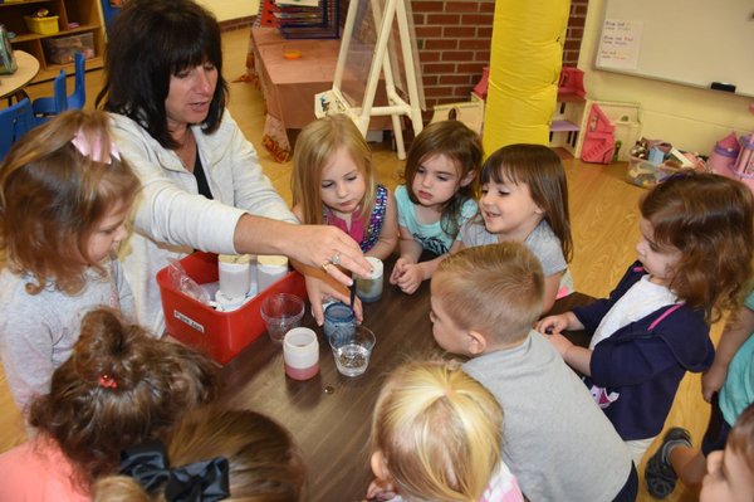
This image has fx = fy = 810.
Prompt: Of the pink hair ribbon at (93, 147) and the clear plastic cup at (282, 313), which lies nearer to the camera?
Response: the pink hair ribbon

Prompt: Estimate depth: the white ceramic mug at (300, 354).
Response: 145 centimetres

Prompt: How long is the pink hair ribbon at (93, 147) please?
Response: 9 centimetres

Prompt: Would the red plastic bin at (211, 320) make it through a 60 centimetres-wide passage?
Response: yes

Prompt: For the white ceramic mug at (300, 354), is its width over 10 centimetres?
Response: no

Prompt: What's the clear plastic cup at (282, 313)'s width?
Response: 9 centimetres

